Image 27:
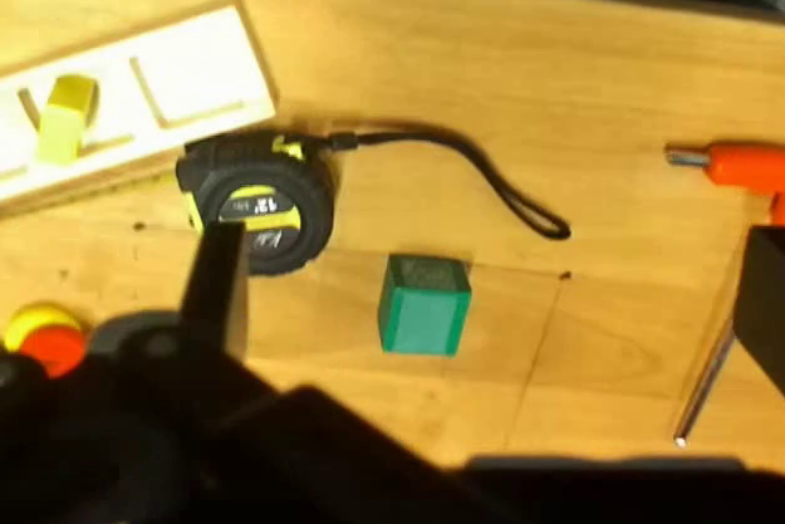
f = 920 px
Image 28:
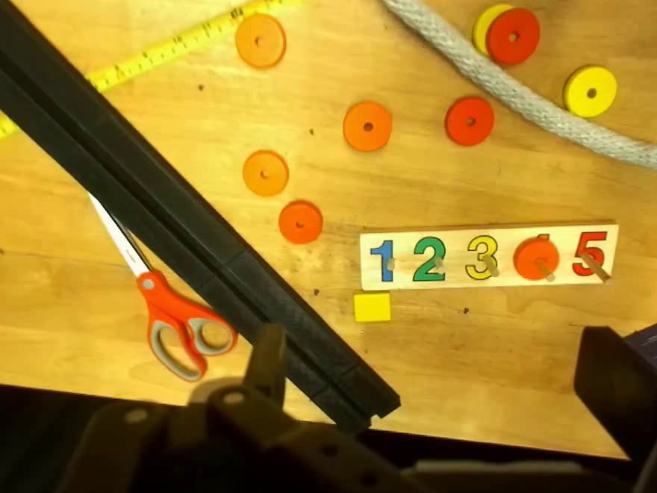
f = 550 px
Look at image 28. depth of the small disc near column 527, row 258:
46.1 centimetres.
